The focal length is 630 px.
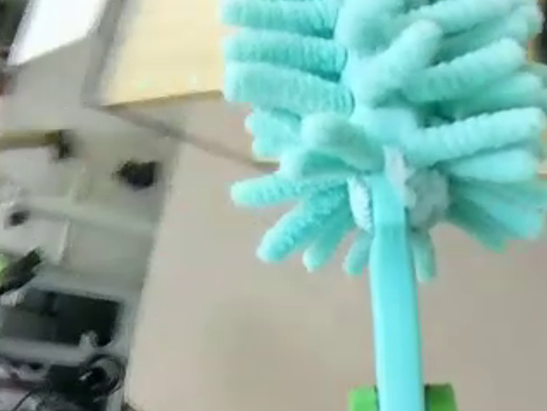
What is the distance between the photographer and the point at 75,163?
10.107 feet

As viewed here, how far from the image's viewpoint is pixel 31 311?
2204 millimetres

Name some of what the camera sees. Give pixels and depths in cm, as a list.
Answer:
- duster (377, 31): 12.9 cm

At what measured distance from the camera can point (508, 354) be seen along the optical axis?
54.9 cm

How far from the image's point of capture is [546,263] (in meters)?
0.54

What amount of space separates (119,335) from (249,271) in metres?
1.71

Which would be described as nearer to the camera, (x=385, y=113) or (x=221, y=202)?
(x=385, y=113)

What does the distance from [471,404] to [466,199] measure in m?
0.49

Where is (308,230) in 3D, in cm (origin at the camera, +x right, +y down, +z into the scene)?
(0.8, 0.6, 14.8)

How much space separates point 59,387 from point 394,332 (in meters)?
2.28

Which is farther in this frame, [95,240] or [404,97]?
[95,240]

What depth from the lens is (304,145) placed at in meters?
0.13

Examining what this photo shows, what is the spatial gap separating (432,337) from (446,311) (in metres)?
0.03

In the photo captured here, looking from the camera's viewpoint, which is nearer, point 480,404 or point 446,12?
point 446,12

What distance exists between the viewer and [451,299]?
608 millimetres

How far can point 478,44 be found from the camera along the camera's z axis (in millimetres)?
130

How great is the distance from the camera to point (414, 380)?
11.9 cm

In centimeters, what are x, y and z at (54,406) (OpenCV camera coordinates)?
(-81.4, 71.9, 212.8)
